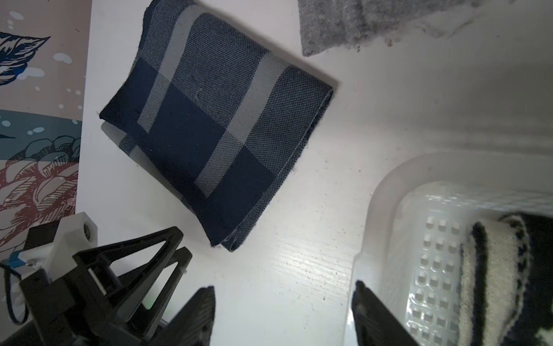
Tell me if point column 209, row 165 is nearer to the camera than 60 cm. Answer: Yep.
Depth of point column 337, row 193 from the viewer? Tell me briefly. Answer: I'd estimate 24.0 cm.
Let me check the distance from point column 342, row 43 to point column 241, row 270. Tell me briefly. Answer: I'd say 27.9 cm.
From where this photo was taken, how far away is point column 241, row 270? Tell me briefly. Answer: I'd say 29.3 cm.
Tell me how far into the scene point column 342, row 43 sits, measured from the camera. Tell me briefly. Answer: It's 23.5 cm away.
